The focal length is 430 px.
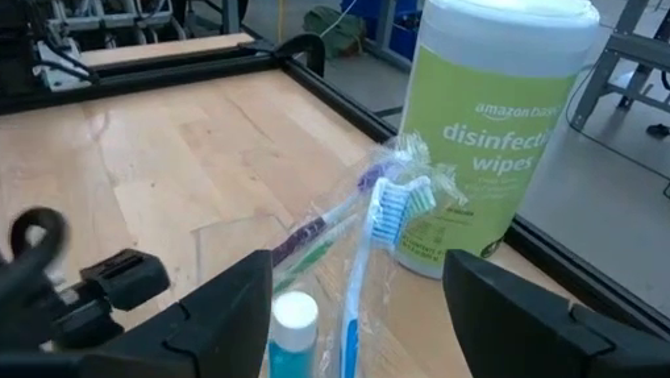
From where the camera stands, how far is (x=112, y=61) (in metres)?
0.634

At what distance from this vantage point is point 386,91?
273.4cm

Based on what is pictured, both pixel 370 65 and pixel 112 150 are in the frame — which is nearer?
pixel 112 150

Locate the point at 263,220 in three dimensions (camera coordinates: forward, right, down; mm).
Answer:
(401, -68, 30)

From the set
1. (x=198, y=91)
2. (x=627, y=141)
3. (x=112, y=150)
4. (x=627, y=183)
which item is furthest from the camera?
(x=627, y=141)

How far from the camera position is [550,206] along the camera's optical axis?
1.960 meters

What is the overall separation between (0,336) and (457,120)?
0.838 ft

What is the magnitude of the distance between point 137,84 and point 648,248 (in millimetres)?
1997

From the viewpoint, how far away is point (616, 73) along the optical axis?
2.643 metres

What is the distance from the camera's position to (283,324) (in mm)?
204

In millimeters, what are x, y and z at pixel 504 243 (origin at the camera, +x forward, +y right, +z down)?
(409, 161, 51)

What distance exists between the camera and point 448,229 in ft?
1.068

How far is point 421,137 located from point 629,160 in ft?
8.364

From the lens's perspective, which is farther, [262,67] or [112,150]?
[262,67]

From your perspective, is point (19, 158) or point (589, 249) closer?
point (19, 158)

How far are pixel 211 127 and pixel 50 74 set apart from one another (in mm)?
227

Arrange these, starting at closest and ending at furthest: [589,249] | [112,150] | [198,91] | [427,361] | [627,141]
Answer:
[427,361], [112,150], [198,91], [589,249], [627,141]

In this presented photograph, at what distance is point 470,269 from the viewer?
0.092 metres

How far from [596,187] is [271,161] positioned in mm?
2110

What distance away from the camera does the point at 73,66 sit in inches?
21.86

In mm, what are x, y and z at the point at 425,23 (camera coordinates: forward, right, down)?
(275, 58, -106)

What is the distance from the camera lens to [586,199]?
79.54 inches

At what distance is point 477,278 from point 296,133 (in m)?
0.461
